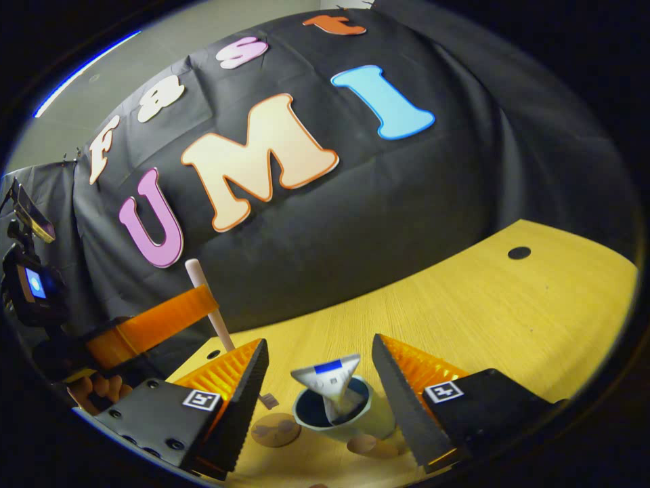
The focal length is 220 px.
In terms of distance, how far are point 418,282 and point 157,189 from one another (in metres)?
0.80

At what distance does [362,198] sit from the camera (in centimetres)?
50.1

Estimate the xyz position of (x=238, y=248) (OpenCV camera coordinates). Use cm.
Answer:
(-23.1, 1.3, 55.3)

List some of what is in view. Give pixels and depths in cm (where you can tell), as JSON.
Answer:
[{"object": "toothbrush", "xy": [218, 322]}, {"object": "toothpaste", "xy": [330, 390]}, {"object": "wooden desktop", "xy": [492, 318], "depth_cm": 23.1}, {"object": "coaster", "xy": [275, 429]}]

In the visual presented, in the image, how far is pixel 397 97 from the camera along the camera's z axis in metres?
0.43

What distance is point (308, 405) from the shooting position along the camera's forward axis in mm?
149

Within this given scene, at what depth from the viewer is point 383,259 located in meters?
0.53

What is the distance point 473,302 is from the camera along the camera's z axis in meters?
0.29

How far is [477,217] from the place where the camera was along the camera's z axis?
1.581 ft

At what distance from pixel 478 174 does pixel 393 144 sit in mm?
255

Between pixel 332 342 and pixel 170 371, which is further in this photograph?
pixel 170 371

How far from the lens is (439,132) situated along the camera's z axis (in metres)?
0.44

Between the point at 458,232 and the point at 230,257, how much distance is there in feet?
2.02

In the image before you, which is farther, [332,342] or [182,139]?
[182,139]

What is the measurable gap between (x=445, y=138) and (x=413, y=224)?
283 millimetres

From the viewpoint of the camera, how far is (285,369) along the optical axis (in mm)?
332

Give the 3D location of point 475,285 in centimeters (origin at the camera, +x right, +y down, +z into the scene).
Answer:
(28.7, 8.5, 33.5)
